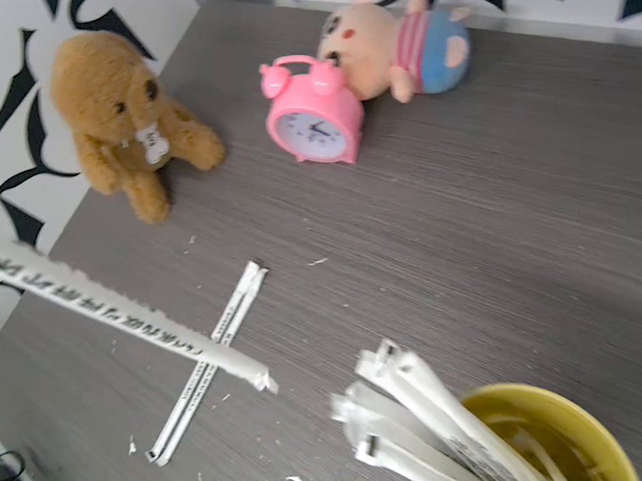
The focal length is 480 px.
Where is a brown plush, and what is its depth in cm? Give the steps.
Position in the image: (112, 100)
Edge pixels: (80, 162), (160, 87)
Apparent size = sqrt((160 - 80)**2 + (162 - 87)**2) = 110 px
Physical size ~ 12.0 cm
Distance = focal length * physical size / apparent size = 480 * 12.0 / 110 = 52.4 cm
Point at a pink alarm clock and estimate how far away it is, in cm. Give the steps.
Position in the image: (314, 120)
Edge pixels: (271, 109), (363, 109)
Apparent size = 363 - 271 = 92 px
Physical size ~ 10.0 cm
Distance = focal length * physical size / apparent size = 480 * 10.0 / 92 = 52.2 cm
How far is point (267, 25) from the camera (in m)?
0.72
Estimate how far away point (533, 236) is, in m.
0.46
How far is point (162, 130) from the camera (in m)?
0.60
